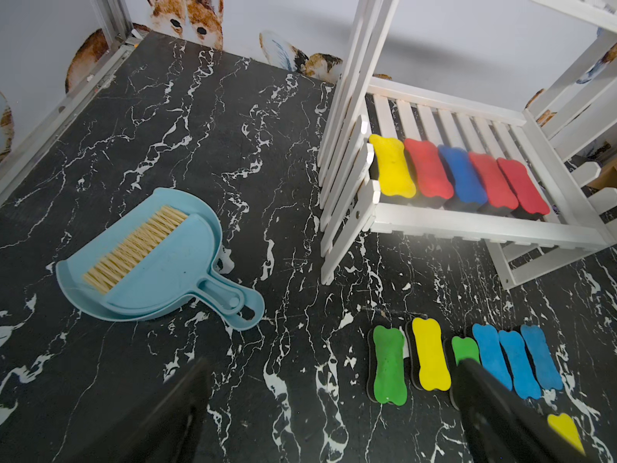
Please find the distance between the yellow eraser at x=395, y=179 and the gripper's fingertips. Use mm. Format: JSON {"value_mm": 169}
The blue dustpan: left or right of the hand? Format: JSON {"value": "left"}
What's the z-distance of the blue dustpan from the camera? Use mm. Format: JSON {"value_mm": 270}
